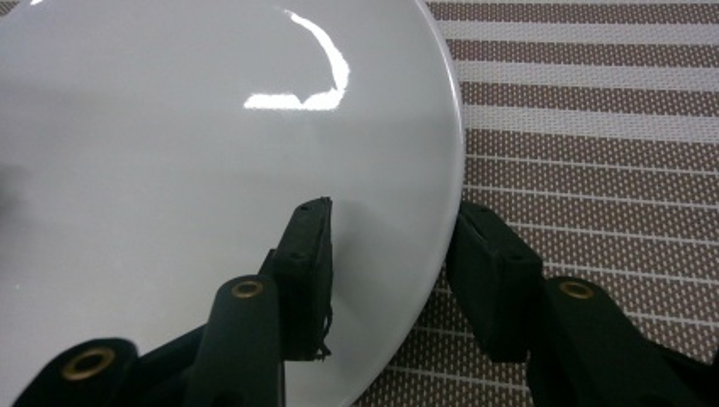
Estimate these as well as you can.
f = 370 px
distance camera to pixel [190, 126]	15cm.
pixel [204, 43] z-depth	16cm.
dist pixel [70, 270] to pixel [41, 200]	4cm.
